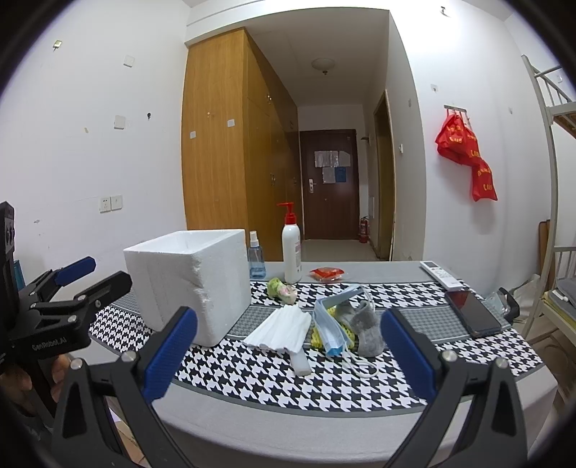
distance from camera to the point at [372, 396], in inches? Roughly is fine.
Looks like 8in.
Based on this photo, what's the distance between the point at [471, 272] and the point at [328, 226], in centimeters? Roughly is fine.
Around 294cm, point to point.
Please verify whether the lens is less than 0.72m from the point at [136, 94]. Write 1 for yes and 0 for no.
0
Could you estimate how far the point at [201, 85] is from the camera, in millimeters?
1417mm, roughly.
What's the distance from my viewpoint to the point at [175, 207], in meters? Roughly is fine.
About 1.61m.
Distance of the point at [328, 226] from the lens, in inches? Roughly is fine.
Somewhere near 159in.
